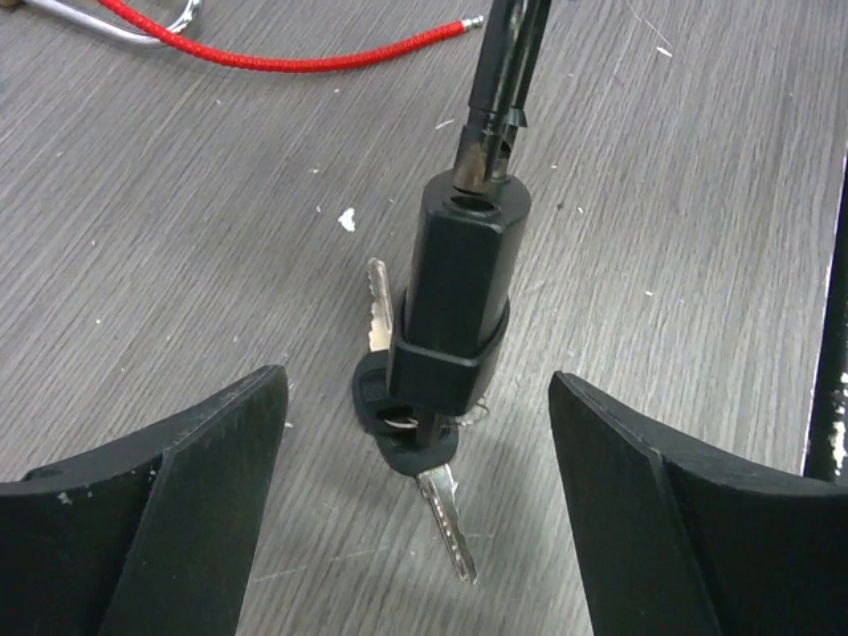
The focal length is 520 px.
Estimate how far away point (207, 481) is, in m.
0.094
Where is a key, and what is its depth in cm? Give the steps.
Position in the image: (437, 484)
Edge pixels: (431, 470), (476, 573)
Apparent size = sqrt((476 - 431)^2 + (573 - 470)^2) = 112 px
True size ≈ 3.5 cm
Depth = focal length * true size / apparent size = 520 * 3.5 / 112 = 16.2 cm
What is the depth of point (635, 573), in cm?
9.0
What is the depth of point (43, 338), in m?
0.180
